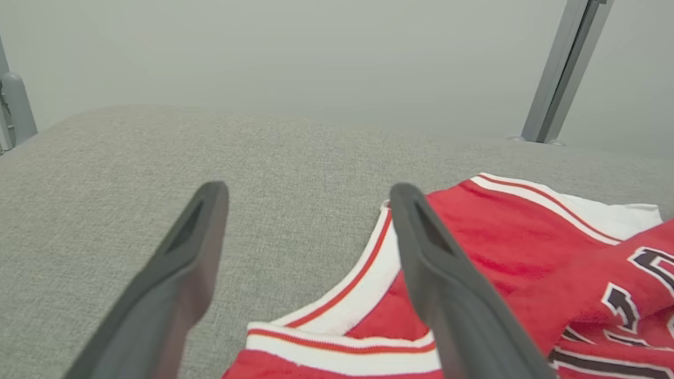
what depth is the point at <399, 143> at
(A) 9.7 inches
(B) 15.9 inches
B
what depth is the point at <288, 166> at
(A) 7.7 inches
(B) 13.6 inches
B
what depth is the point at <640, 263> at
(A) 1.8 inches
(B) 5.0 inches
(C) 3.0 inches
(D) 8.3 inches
D
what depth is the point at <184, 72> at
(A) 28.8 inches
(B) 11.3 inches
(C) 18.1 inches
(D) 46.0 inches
A
